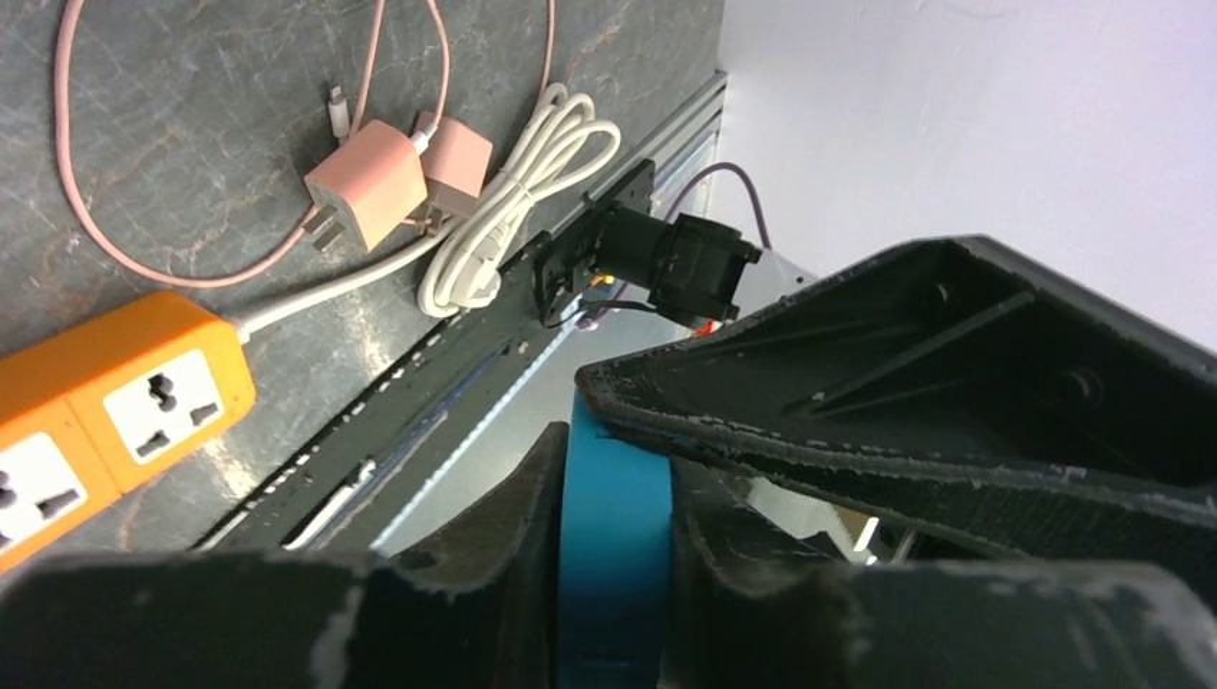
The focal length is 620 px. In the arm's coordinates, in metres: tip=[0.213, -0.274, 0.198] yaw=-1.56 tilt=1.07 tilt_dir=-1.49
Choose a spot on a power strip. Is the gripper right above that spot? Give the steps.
Power strip: at (132, 386)
Spot straight below the gripper: (124, 211)
Offset right in the image ≈ -0.038 m
Offset up in the image ≈ -0.037 m
Image right, in the arm's axes = (cos(yaw), sin(yaw)) = (cos(-1.56), sin(-1.56)) = (0.011, -1.000)
Image up, in the arm's axes = (-sin(yaw), cos(yaw)) = (1.000, 0.011)
Move = offset right · image right + offset up · image up = -0.038 · (0.011, -1.000) + (-0.037) · (1.000, 0.011) = (-0.037, 0.038) m
Target = tip + move = (0.213, -0.274) + (-0.037, 0.038) = (0.176, -0.236) m
Length of the move = √((-0.037)² + 0.038²) = 0.053 m
Lined up (within 0.02 m)? 0.053 ≥ 0.02, so no
